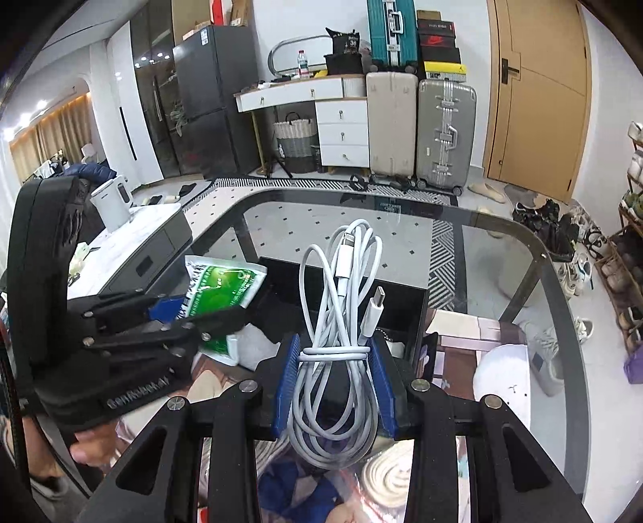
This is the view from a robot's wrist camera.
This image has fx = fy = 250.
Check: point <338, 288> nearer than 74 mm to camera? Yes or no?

no

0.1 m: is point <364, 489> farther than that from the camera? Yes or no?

yes

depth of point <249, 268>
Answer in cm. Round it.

Depth: 17 cm.

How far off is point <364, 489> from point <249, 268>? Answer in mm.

It comes to 203 mm.

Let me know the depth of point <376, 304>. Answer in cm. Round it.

It's about 11 cm away.

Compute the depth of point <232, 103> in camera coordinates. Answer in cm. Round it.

I'd say 144 cm.

